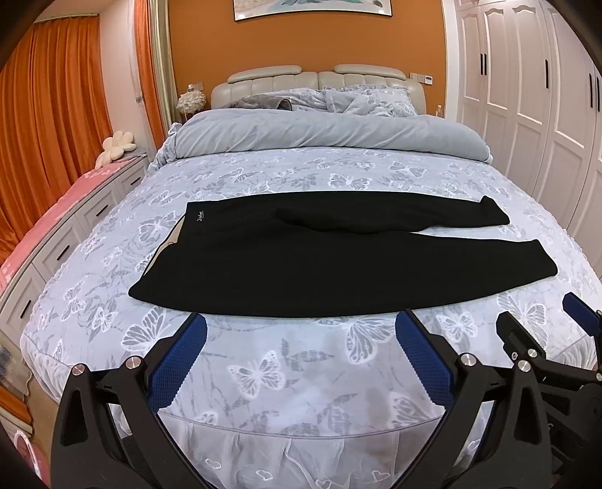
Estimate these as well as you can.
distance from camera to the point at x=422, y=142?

The estimated depth of the point at x=422, y=142 from the camera is 34.6 inches.

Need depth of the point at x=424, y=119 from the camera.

The distance between the lens and the point at x=424, y=119 is 36.0 inches.

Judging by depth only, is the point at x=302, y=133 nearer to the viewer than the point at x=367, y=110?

yes

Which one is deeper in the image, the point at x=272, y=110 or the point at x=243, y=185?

Out of the point at x=243, y=185 and the point at x=272, y=110, the one further from the camera is the point at x=272, y=110.

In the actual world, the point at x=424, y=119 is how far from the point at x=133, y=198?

A string stretched from the point at x=424, y=119 to the point at x=133, y=198 would measure 54.3 inches.

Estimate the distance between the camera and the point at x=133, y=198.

The photo places the point at x=133, y=198 at a depth of 29.2 inches.

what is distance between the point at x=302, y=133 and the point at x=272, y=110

The estimated distance from the point at x=272, y=110 to the point at x=302, y=133 is 13.1 inches.

